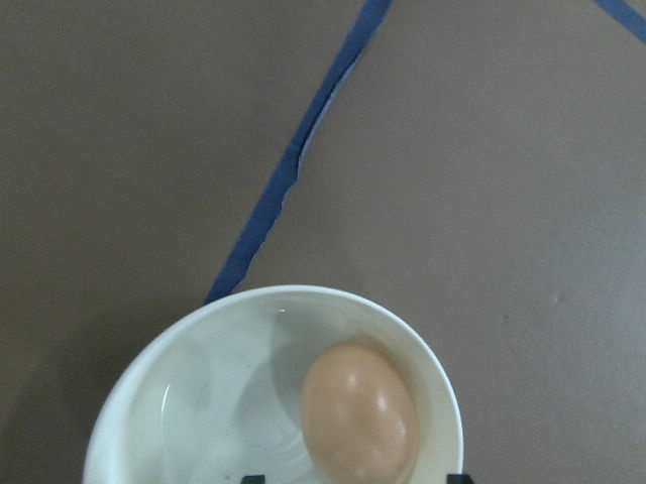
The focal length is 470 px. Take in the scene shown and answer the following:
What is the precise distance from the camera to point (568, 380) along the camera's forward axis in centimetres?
22.8

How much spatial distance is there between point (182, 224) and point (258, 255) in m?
0.032

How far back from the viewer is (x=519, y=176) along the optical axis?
21.5 centimetres

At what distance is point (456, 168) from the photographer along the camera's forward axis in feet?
0.682

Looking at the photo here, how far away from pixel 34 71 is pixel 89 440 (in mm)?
138

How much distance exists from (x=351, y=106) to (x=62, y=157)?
0.113m

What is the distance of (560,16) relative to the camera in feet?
0.708

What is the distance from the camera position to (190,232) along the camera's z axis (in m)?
0.183

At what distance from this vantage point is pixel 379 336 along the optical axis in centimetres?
18.6

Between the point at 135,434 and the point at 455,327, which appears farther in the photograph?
the point at 455,327

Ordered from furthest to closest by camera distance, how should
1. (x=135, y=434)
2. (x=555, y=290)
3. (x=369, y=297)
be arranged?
(x=555, y=290)
(x=369, y=297)
(x=135, y=434)

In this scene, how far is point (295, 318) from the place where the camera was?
0.188 metres

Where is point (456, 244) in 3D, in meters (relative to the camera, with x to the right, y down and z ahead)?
(0.060, 0.000, 0.210)

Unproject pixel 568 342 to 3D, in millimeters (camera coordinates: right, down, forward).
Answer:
(118, 47, 227)

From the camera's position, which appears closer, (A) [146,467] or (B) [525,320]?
(A) [146,467]

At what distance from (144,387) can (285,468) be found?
0.067 m

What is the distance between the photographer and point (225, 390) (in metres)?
0.186

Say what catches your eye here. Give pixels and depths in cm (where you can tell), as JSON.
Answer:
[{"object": "egg", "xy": [359, 412]}, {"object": "bowl", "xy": [202, 342], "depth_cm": 18.1}]
